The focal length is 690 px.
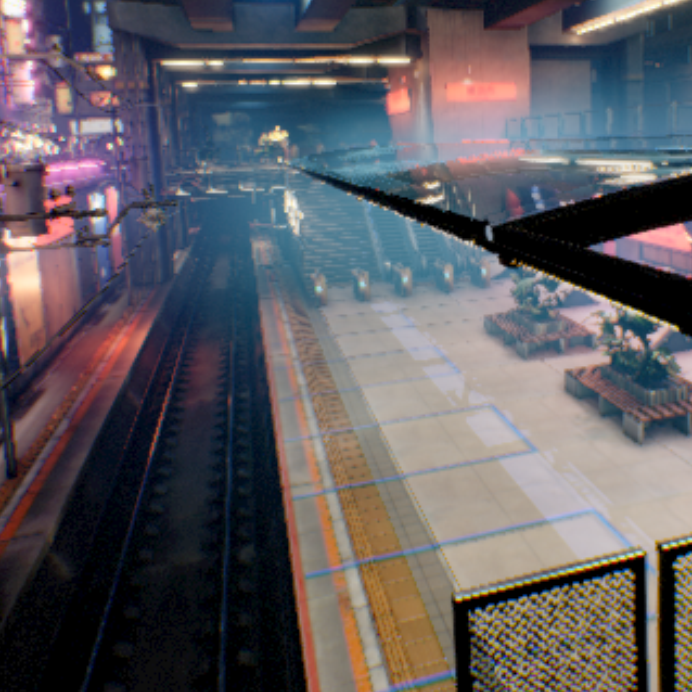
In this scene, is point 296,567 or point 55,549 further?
point 55,549

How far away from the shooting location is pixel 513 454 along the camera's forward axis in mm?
16392

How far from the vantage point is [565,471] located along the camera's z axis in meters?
15.3

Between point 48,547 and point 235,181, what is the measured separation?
32935 millimetres

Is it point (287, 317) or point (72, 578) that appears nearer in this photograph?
point (72, 578)

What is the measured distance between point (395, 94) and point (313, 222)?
1418 cm

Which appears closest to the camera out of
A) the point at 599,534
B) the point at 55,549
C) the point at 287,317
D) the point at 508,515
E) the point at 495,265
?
the point at 599,534

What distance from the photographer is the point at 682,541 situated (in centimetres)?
415

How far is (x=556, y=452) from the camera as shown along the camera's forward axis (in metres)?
16.2

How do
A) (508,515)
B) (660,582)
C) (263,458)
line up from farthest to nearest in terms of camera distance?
(263,458)
(508,515)
(660,582)

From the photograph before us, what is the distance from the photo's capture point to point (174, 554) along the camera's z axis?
16.8 meters

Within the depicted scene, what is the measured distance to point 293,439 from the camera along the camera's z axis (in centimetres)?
1878

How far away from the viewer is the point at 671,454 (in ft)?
50.6

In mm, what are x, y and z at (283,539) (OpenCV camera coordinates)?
(-1104, 3787, 15639)

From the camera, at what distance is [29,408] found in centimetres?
2308

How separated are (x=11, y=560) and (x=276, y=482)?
541 centimetres

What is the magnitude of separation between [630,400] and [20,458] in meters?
15.1

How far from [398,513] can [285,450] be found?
14.4 feet

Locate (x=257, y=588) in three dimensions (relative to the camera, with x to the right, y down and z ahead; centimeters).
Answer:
(-154, 457, 1522)

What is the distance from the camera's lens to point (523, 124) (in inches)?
1503

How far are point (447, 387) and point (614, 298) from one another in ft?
59.1

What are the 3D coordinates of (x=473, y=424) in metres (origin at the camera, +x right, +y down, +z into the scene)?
(3.41, 1.94, 18.27)

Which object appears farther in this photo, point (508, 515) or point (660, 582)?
point (508, 515)
